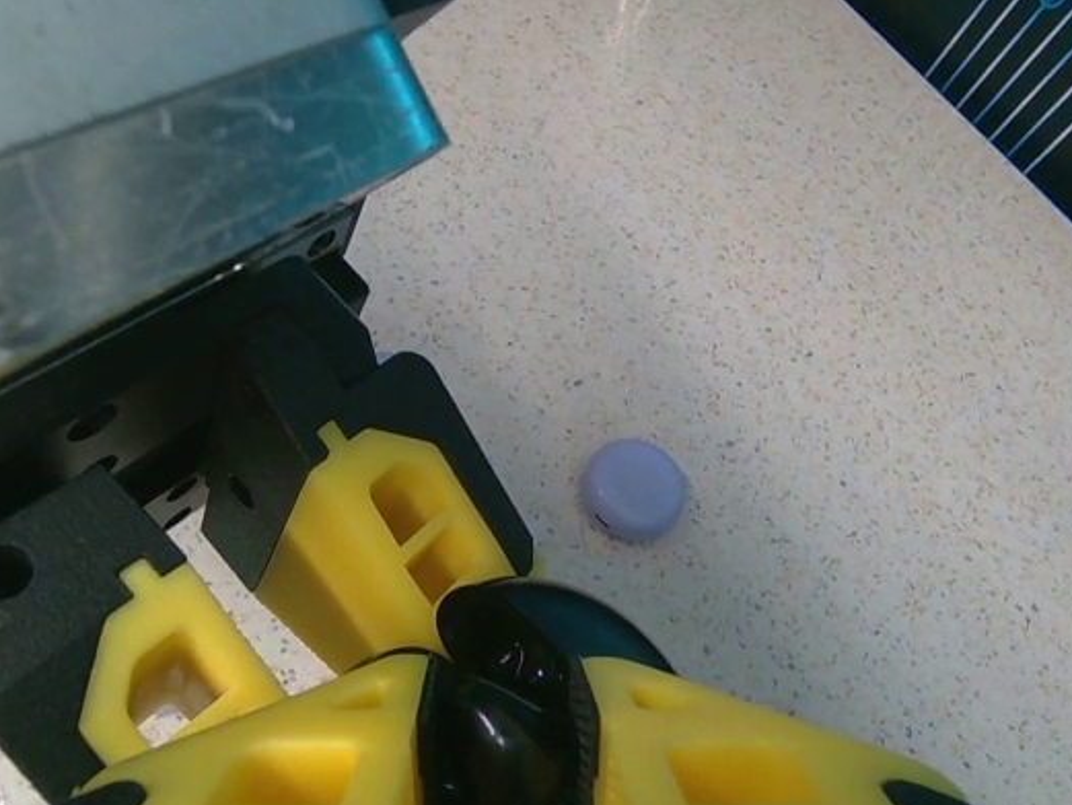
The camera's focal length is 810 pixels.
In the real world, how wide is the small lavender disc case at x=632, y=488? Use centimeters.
5.0cm.

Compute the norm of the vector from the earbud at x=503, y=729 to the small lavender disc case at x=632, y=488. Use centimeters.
30.0cm.

